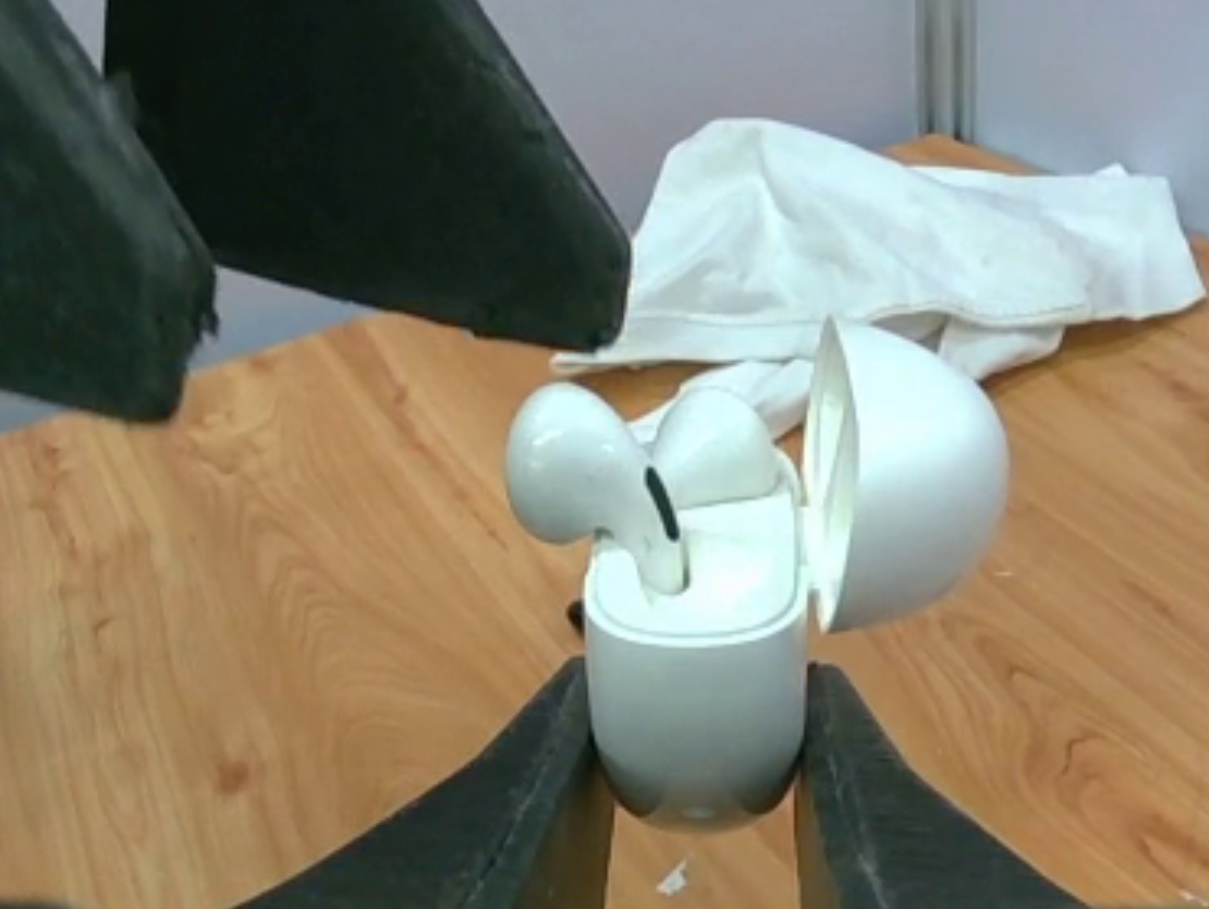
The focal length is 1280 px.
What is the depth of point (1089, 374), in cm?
63.5
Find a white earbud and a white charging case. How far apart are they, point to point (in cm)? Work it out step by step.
White earbud: at (579, 472), depth ≈ 11.3 cm
White charging case: at (890, 505), depth ≈ 10.6 cm
Difference in the image plane ≈ 2.7 cm
Depth difference = 11.3 − 10.6 = 0.7 cm
Distance = √(difference in the image plane² + depth difference²) = √(2.7² + 0.7²) = 2.8 cm
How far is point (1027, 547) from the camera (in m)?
0.527
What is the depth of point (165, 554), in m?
0.581
